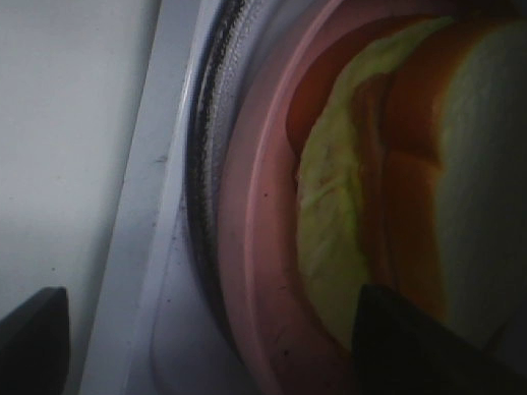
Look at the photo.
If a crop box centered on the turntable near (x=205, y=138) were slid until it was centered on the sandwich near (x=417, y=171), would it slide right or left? right
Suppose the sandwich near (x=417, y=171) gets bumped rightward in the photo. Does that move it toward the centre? no
